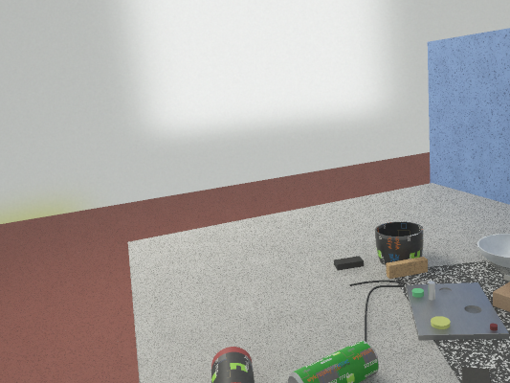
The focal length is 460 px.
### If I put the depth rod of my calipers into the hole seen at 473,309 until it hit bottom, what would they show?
0.6 centimeters

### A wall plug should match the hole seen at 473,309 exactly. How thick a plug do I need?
3.0 centimeters

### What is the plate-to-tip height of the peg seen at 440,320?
0.7 centimeters

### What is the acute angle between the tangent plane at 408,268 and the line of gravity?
1°

